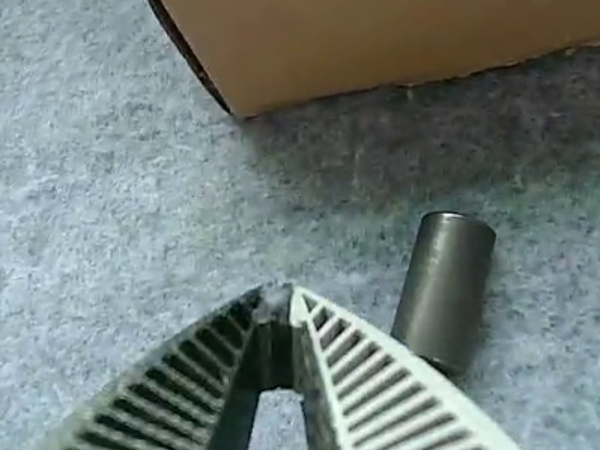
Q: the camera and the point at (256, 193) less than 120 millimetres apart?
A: No.
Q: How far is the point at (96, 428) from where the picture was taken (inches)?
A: Around 3.5 inches.
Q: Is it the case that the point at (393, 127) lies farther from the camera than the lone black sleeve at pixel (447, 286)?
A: Yes.
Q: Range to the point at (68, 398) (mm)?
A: Somewhere near 162 millimetres.
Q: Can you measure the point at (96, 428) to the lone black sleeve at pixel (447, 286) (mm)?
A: Best guess: 83 millimetres.
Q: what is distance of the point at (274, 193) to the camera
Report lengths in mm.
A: Close to 169 millimetres.
